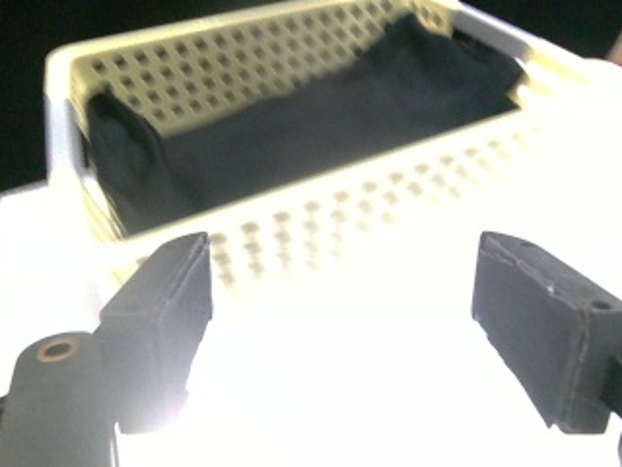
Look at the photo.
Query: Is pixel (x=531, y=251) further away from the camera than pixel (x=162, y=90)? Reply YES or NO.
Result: NO
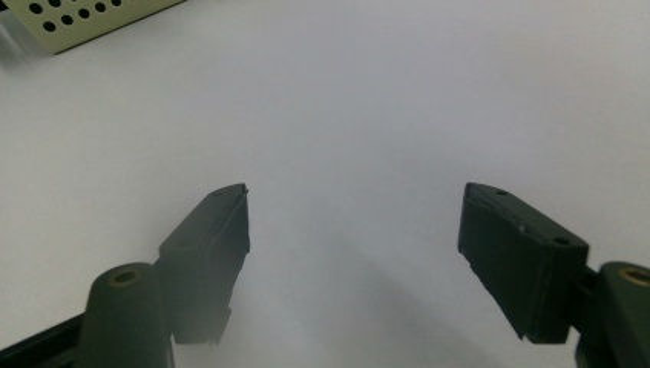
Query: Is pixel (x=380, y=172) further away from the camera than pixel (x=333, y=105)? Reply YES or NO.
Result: NO
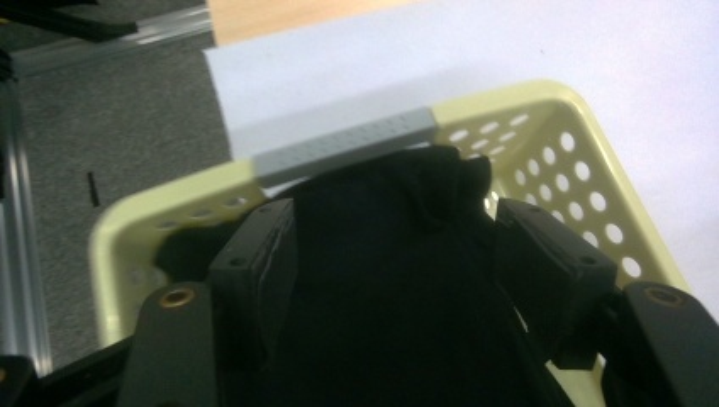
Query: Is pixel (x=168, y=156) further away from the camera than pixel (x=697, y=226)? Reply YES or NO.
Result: YES
